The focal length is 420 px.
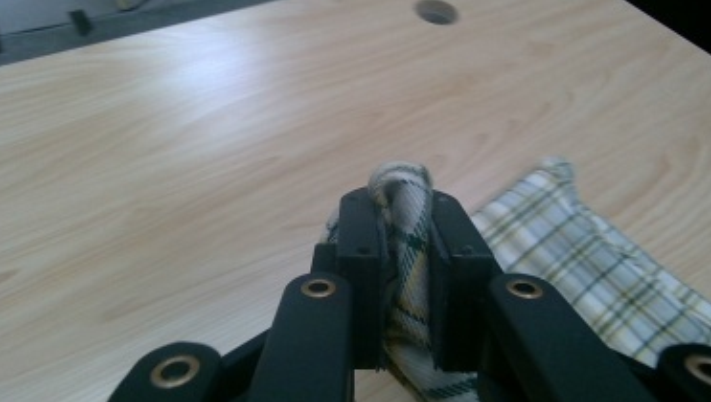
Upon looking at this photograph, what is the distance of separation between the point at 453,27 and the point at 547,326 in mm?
431

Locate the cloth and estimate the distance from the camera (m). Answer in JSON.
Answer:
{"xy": [403, 184], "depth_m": 0.102}

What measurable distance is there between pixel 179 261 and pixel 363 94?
0.203 metres

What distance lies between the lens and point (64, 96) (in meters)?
0.324

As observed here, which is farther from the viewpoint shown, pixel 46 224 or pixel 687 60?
pixel 687 60

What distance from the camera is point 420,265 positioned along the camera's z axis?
3.62 inches

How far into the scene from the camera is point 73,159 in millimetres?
293

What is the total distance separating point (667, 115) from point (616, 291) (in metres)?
0.225

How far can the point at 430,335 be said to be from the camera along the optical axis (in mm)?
90

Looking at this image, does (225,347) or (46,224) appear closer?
(225,347)

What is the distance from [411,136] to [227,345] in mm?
208

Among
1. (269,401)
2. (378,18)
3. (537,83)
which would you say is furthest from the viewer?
(378,18)

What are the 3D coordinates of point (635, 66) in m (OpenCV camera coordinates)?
(0.299, -0.145, 0.438)

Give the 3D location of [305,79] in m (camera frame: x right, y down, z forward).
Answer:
(-0.044, -0.107, 0.366)

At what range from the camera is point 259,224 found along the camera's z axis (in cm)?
28.1

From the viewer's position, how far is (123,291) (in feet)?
0.805

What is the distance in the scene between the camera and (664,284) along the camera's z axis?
0.938ft

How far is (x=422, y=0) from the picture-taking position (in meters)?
0.460
